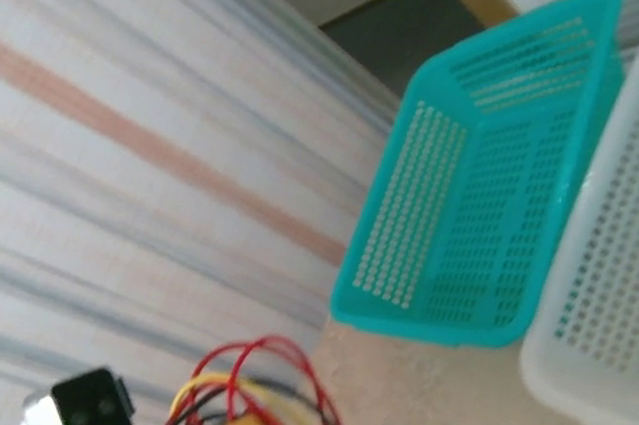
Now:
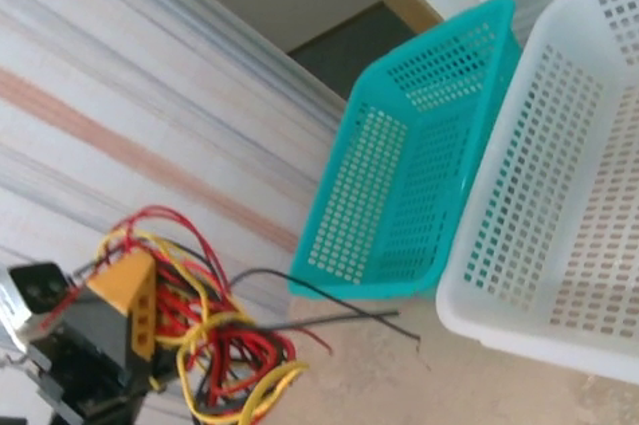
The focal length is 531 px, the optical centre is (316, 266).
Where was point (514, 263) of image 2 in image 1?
[613, 316]
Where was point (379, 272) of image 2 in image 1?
[431, 296]
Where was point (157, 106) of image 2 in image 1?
[188, 97]
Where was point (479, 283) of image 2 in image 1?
[572, 340]
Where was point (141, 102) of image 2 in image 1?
[170, 93]
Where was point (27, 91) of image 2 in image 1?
[45, 79]
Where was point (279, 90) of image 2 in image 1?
[321, 81]
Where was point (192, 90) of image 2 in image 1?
[227, 80]
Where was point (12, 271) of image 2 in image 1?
moved
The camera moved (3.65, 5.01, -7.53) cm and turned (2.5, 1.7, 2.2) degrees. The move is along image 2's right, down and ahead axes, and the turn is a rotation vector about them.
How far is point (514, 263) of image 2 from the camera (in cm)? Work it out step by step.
Match in image 1: (613, 316)
Lens distortion: small
Corrected for the turn = (613, 316) rotated by (-2.5, -1.7, -2.2) degrees = (596, 327)
Shift in x = 596 - 514 = 82 px
Pixels from centre = 596 - 316 = 280 px
Depth = (focal length × move right - pixels from centre × move ahead) / shift = (531 × 3.65 - 280 × (-7.53)) / 82 = (1938.15 - (-2108.4)) / 82 = 4046.55 / 82 = 49.3 cm
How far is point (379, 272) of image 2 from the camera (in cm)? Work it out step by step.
Match in image 1: (431, 296)
Lens distortion: small
Corrected for the turn = (431, 296) rotated by (-2.5, -1.7, -2.2) degrees = (416, 315)
Shift in y = 315 - 272 = 43 px
Pixels from centre = 315 - 266 = 49 px
Depth = (focal length × move down - pixels from centre × move ahead) / shift = (531 × 5.01 - 49 × (-7.53)) / 43 = (2660.31 - (-368.97)) / 43 = 3029.28 / 43 = 70.4 cm
